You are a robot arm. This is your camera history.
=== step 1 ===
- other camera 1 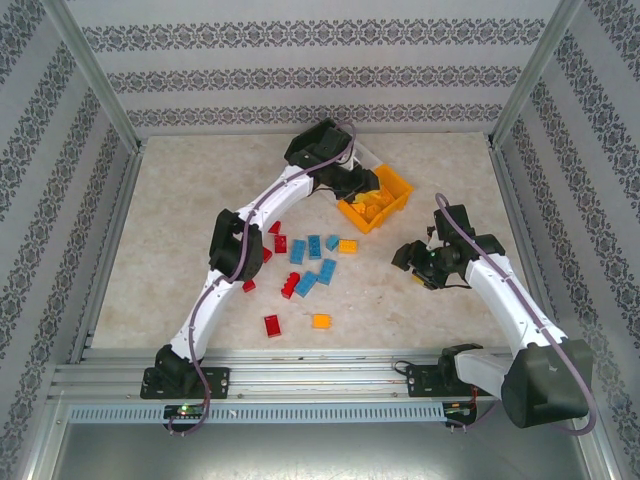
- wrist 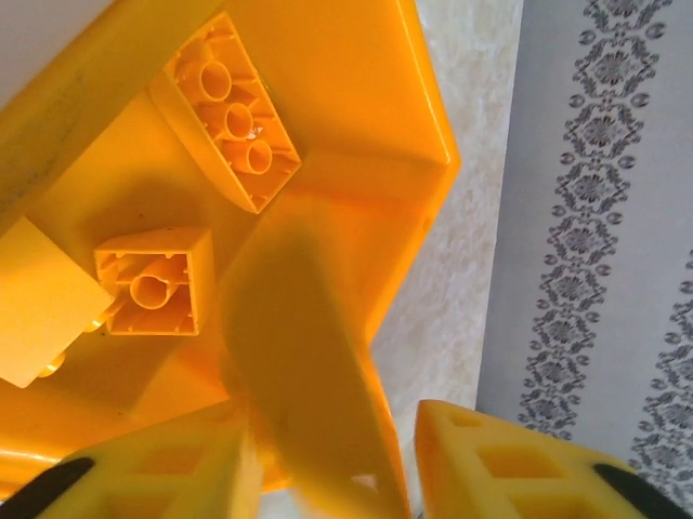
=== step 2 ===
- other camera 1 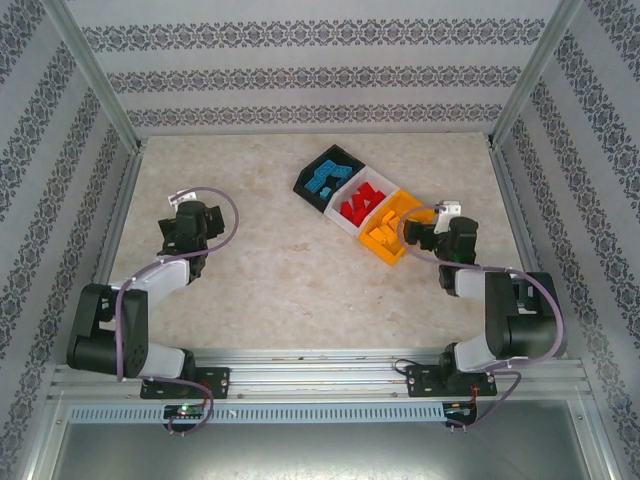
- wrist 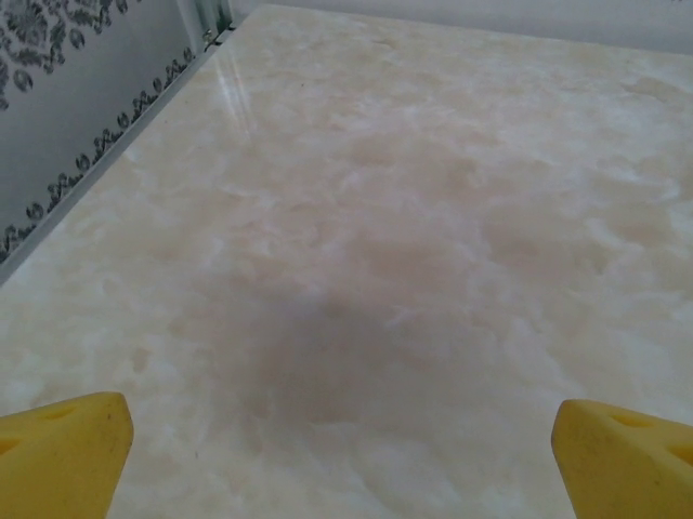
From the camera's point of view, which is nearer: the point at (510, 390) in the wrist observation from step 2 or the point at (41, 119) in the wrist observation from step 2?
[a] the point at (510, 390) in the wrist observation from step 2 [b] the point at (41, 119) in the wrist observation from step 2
a
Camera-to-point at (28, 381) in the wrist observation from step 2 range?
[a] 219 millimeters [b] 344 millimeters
a
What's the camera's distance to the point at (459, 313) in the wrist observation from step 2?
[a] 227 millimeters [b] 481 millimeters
a
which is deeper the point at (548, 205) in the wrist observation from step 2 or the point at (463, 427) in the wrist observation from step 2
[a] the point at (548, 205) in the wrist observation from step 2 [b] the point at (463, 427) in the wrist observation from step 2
a
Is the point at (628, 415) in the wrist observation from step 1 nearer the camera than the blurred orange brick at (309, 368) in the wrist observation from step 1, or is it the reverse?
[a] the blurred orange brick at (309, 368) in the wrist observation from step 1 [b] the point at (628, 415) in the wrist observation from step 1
a
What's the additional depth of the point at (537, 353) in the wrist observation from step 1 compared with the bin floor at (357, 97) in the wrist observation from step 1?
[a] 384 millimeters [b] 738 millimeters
a
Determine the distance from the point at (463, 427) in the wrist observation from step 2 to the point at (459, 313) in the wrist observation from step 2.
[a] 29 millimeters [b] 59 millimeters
b
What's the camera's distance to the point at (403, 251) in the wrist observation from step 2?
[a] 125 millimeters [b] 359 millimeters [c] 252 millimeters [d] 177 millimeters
c
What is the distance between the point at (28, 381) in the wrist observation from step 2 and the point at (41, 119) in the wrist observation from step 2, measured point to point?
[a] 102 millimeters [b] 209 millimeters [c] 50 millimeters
b
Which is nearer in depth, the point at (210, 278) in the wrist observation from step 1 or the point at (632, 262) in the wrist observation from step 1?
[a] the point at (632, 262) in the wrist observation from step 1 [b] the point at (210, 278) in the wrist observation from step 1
b
